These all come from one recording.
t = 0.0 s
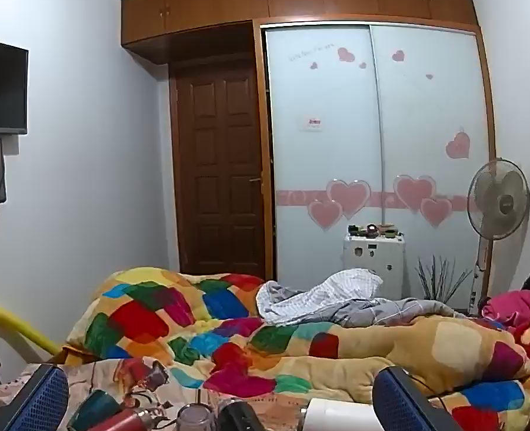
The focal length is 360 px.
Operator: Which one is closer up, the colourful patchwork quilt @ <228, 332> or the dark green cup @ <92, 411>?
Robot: dark green cup
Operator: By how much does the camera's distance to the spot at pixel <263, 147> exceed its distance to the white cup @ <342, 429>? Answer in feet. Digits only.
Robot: 6.3
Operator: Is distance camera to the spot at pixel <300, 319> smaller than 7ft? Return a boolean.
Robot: True
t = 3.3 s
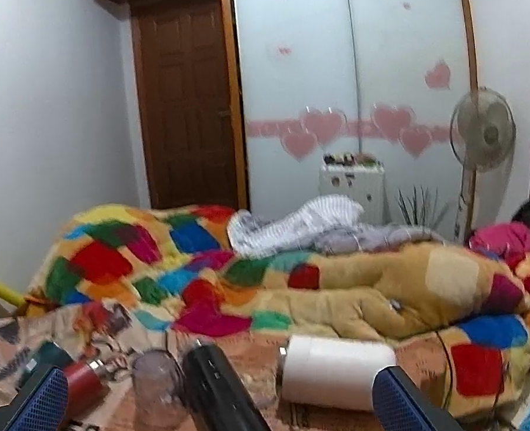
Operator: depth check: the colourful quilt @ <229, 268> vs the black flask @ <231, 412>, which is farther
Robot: colourful quilt
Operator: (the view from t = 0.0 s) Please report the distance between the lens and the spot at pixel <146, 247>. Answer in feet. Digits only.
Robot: 9.3
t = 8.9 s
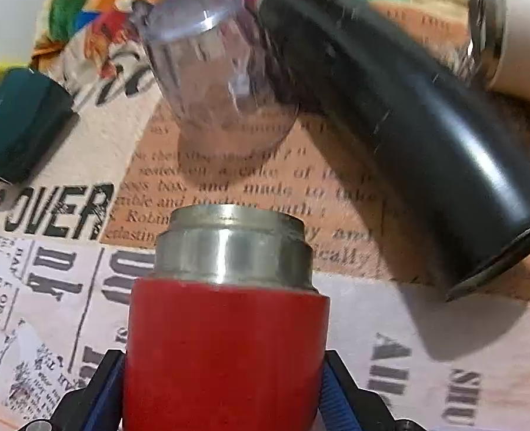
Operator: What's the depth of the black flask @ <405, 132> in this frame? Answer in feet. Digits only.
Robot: 0.4
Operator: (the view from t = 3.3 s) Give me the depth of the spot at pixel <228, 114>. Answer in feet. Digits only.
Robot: 9.3
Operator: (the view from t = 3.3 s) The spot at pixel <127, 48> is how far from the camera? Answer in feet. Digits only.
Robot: 9.0
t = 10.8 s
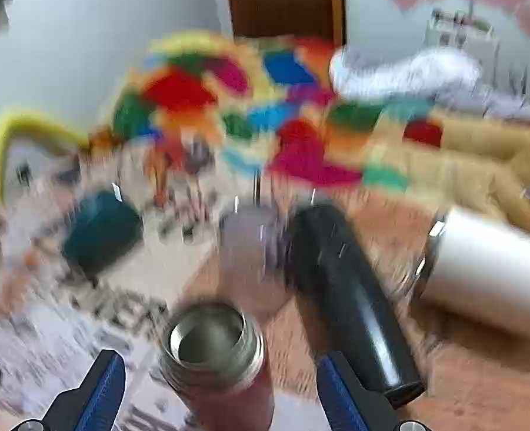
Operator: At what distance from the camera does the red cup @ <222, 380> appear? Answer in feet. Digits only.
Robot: 0.5
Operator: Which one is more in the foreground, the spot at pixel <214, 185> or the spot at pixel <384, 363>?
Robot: spot at pixel <384, 363>
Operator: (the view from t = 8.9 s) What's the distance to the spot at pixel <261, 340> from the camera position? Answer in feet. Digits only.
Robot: 0.3
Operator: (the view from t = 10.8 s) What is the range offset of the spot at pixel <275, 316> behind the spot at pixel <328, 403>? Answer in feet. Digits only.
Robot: 0.7
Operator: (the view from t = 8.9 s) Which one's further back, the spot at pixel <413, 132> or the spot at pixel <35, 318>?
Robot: spot at pixel <35, 318>
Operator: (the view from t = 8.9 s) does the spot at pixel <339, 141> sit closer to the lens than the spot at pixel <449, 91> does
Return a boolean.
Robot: False
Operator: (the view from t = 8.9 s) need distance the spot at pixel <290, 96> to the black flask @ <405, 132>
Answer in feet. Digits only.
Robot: 0.3
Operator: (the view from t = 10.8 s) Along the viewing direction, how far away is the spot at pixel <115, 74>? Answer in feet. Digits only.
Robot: 5.6
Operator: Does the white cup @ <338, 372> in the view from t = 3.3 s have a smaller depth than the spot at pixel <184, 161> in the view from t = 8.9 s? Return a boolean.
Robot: False
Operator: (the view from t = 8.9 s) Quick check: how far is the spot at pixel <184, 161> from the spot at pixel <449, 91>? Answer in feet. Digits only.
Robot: 0.5
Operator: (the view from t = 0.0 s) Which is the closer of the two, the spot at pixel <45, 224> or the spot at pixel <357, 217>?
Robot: spot at pixel <45, 224>
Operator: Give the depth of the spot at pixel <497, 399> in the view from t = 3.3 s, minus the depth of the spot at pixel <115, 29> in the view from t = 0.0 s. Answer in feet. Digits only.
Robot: -5.9
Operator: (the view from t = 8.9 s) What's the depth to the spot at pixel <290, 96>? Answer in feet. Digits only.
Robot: 0.7
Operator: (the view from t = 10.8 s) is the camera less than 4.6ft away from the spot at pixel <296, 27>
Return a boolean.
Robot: False
